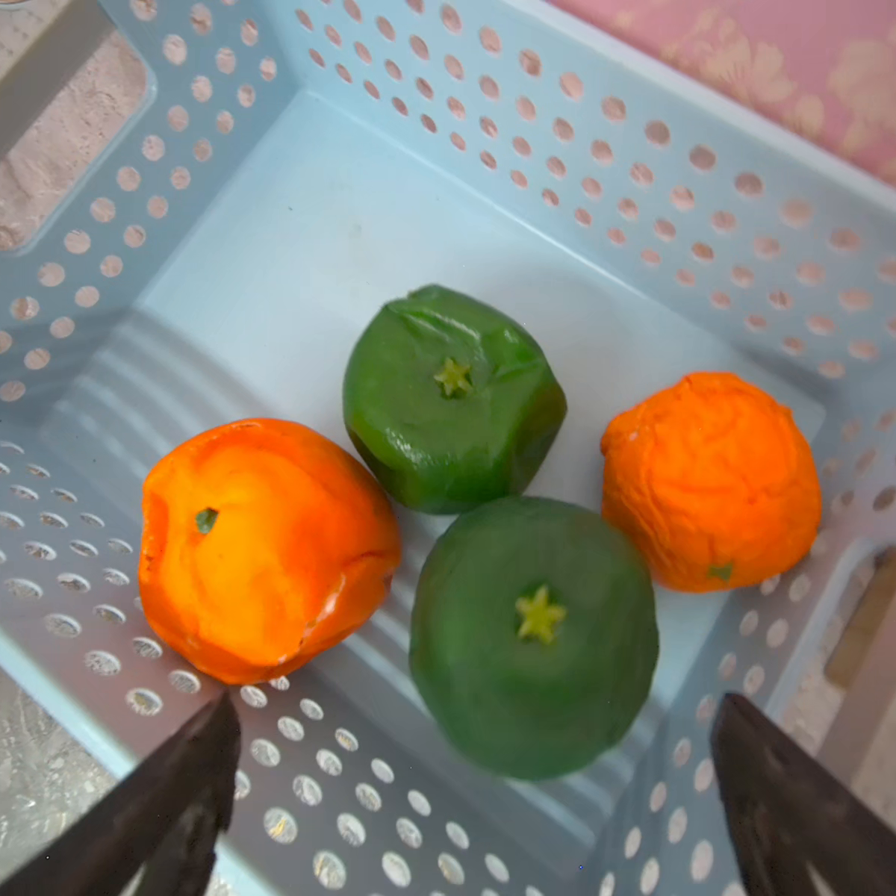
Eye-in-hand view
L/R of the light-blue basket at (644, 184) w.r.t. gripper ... right
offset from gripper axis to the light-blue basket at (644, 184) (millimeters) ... right: 58 / up: 84
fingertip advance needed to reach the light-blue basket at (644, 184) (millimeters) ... 125
